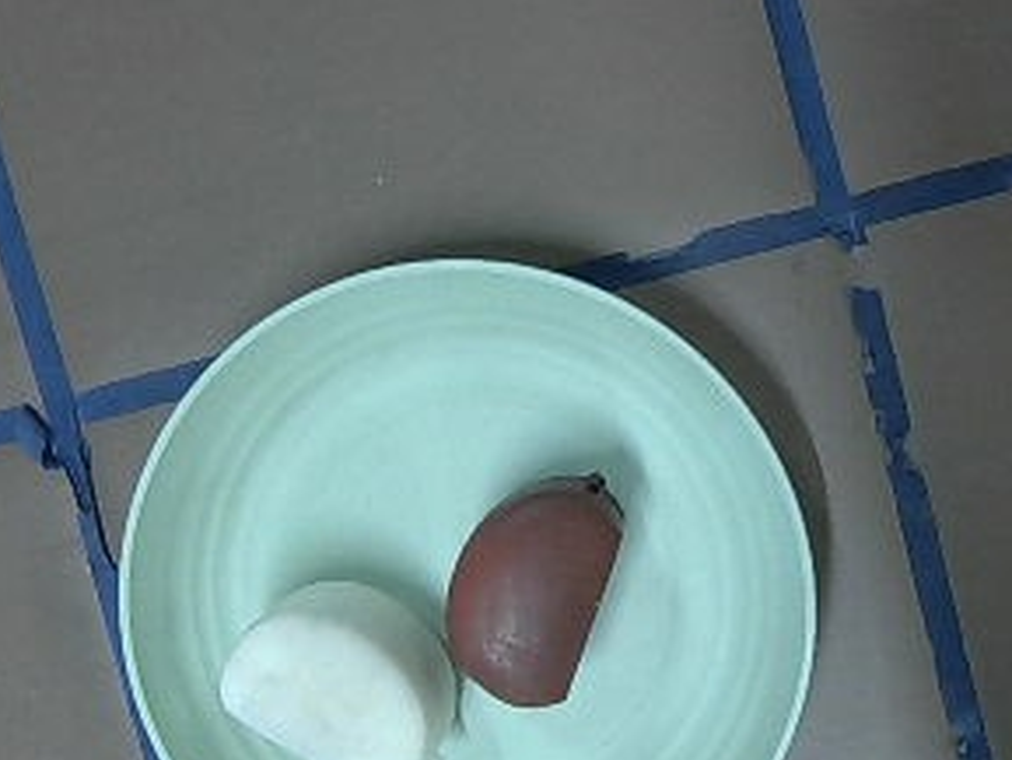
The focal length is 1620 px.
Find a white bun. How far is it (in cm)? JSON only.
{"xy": [344, 688], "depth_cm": 45.6}
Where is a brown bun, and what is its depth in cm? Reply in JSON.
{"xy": [537, 590], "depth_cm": 44.7}
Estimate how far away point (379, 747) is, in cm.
45.7
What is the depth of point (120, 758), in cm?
50.5
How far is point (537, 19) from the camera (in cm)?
47.7
